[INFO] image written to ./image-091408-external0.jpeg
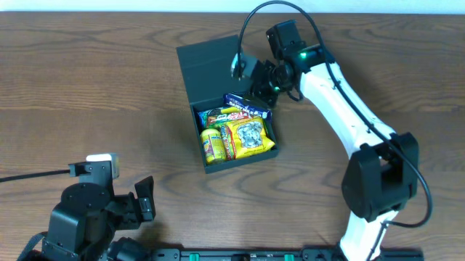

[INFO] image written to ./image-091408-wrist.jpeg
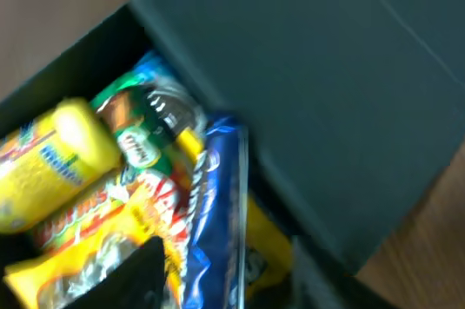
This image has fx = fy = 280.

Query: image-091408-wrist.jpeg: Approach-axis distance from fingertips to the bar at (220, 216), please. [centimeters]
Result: Approx. 3.8 centimeters
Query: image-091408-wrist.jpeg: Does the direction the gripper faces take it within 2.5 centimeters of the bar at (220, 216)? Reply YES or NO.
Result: YES
